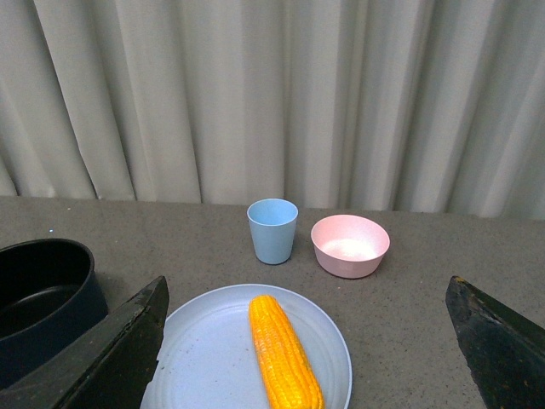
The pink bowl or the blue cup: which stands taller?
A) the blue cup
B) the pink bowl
A

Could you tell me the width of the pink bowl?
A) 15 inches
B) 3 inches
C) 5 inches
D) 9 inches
C

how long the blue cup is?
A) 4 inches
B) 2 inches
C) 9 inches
A

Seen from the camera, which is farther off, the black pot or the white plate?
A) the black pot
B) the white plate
A

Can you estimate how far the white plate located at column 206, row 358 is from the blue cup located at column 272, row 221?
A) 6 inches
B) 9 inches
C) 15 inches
B

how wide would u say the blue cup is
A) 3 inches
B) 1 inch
A

